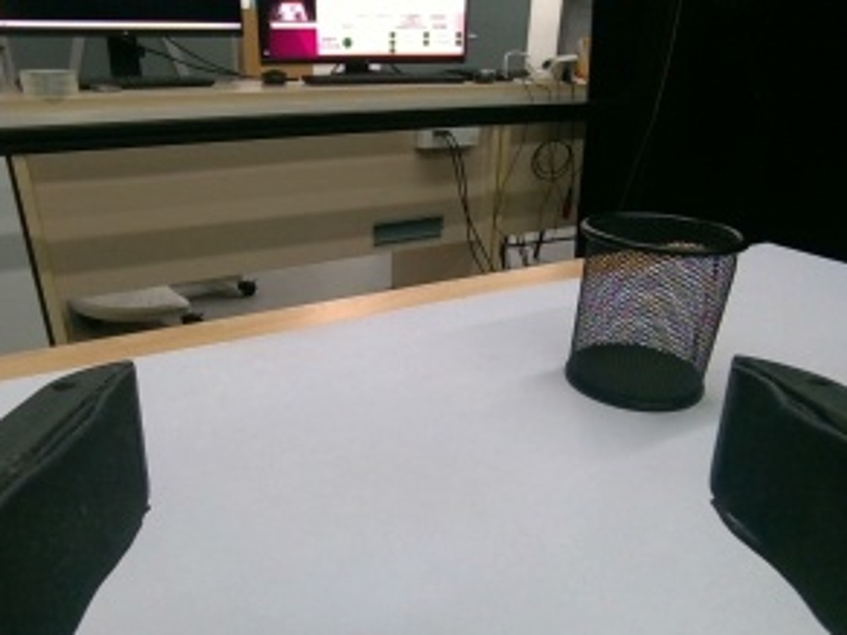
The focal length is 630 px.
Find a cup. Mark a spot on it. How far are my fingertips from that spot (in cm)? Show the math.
Where the fingertips would meet: at (417, 389), depth: about 11.4 cm
Cup: at (659, 256), depth: about 32.9 cm
Forward = object depth - fingertip depth = 32.9 - 11.4 = 21.5 cm
Right of the fingertips: about 14.5 cm
Down from the fingertips: about -5.5 cm
Straight-line distance = sqrt(forward^2 + right^2 + down^2) = sqrt(21.5^2 + 14.5^2 + (-5.5)^2) = 26.5 cm
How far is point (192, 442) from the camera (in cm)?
33.9
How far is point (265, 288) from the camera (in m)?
2.405
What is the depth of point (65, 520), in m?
0.071
